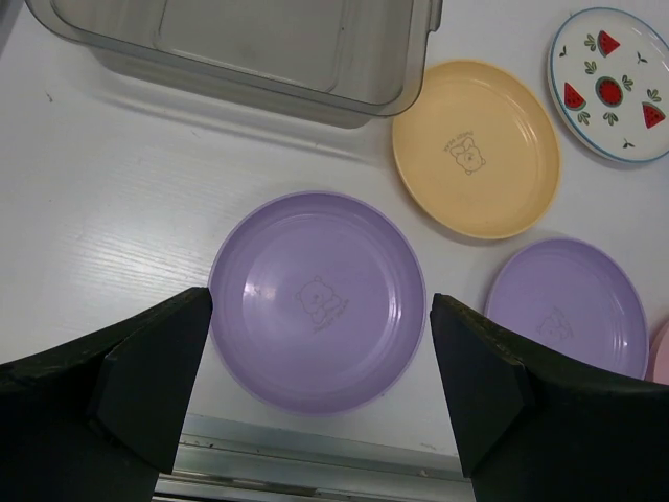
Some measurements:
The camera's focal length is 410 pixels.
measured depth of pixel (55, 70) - 36.3 centimetres
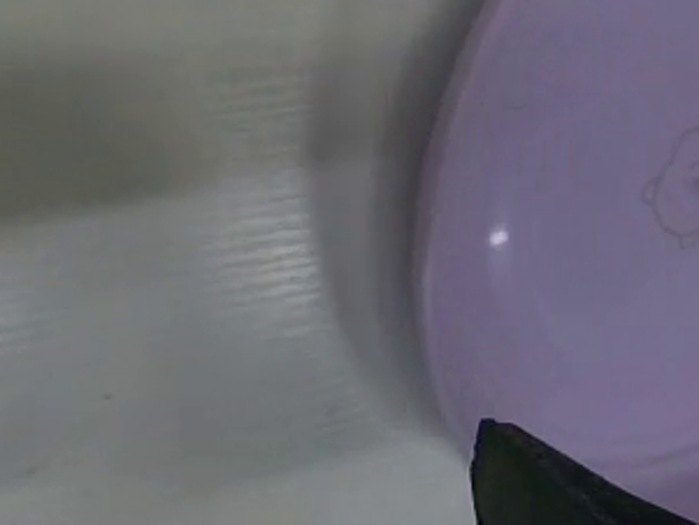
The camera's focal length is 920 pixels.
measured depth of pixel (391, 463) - 23.9 centimetres
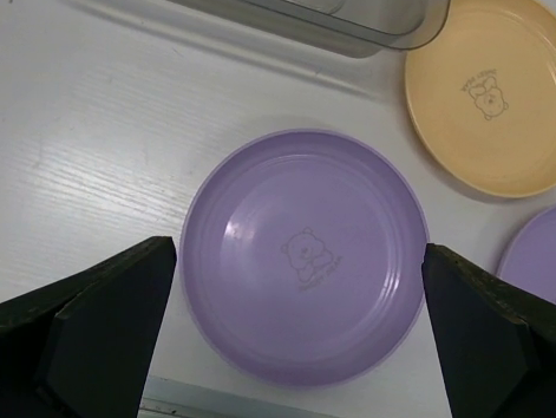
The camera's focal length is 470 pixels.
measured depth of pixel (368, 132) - 39.8 centimetres
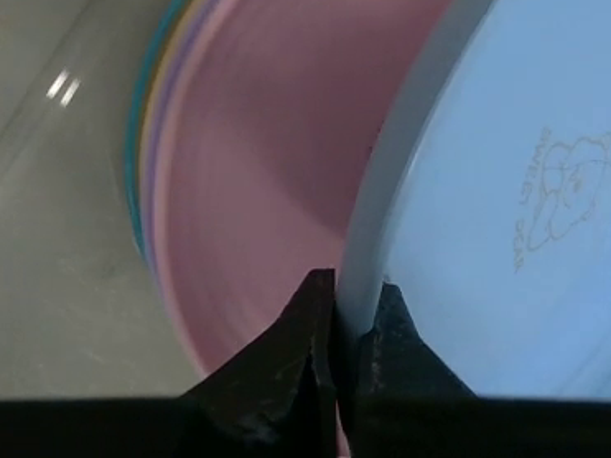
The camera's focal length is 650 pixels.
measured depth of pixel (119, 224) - 24.0 centimetres
